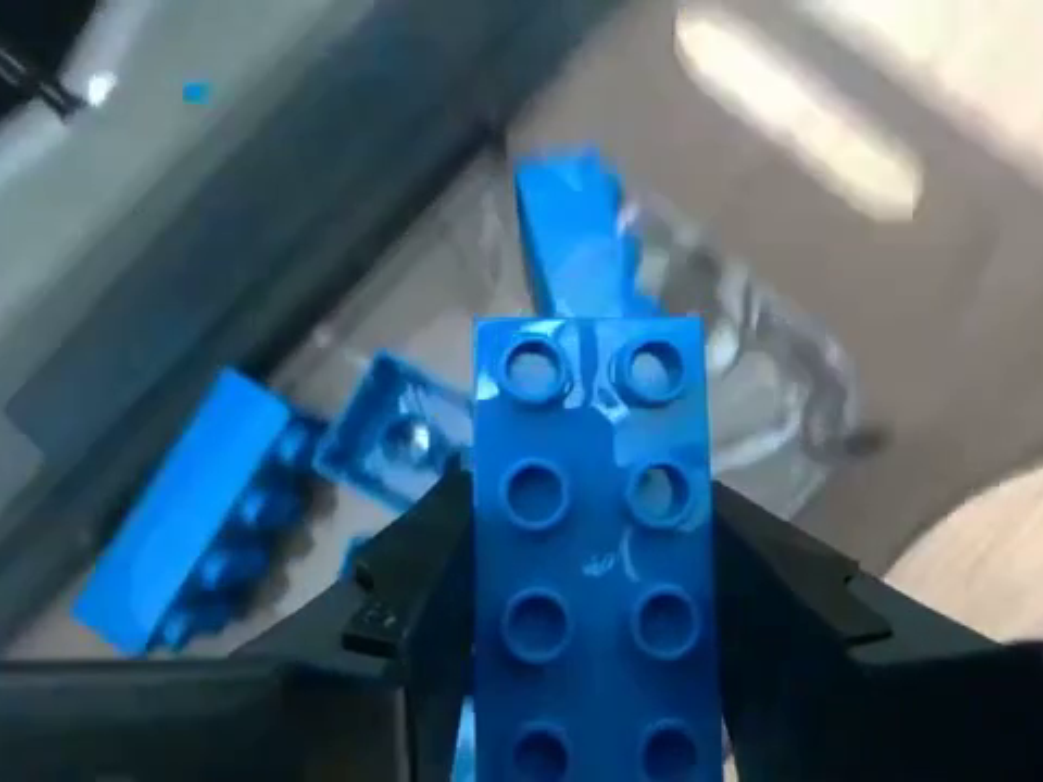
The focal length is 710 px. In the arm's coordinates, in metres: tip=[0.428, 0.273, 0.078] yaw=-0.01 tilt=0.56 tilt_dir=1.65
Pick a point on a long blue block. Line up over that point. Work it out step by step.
Long blue block: pixel (592, 511)
Where the gripper would land: (583, 520)
Gap right in the picture ≈ 0.000 m
Gap up in the picture ≈ 0.000 m
Picture right, in the arm's axes = (cos(yaw), sin(yaw)) = (cos(-0.01), sin(-0.01)) = (1.000, -0.010)
Picture up, in the arm's axes = (-sin(yaw), cos(yaw)) = (0.010, 1.000)
Move = gap right × picture right + gap up × picture up = 0.000 × (1.000, -0.010) + 0.000 × (0.010, 1.000) = (0.000, 0.000) m
Goal = tip + move = (0.428, 0.273) + (0.000, 0.000) = (0.428, 0.273) m
Length of the move = √(0.000² + 0.000²) = 0.000 m
Lined up to begin with (within 0.02 m)? 0.000 < 0.02, so yes
